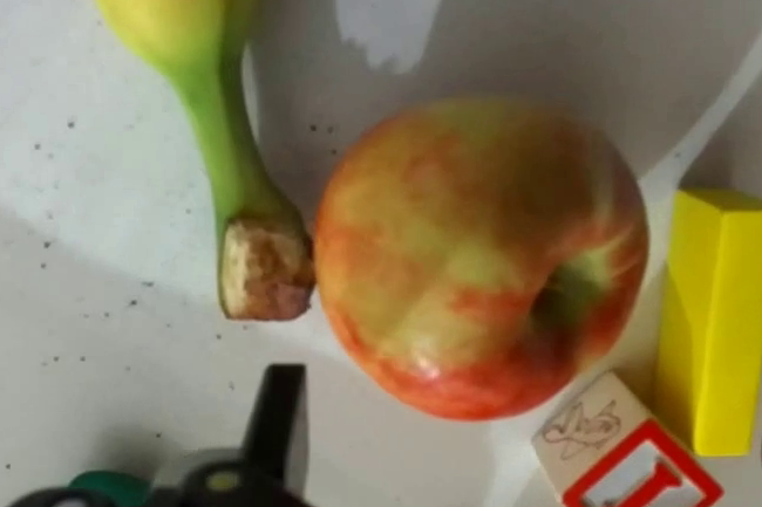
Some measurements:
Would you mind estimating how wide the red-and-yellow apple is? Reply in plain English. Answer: Looks like 6.7 cm.
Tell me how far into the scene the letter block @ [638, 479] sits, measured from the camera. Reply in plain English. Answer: The depth is 20.9 cm.
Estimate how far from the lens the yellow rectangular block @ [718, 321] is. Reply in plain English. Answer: The yellow rectangular block @ [718, 321] sits about 19.9 cm away.
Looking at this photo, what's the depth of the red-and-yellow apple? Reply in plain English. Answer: It's roughly 15.2 cm from the lens.
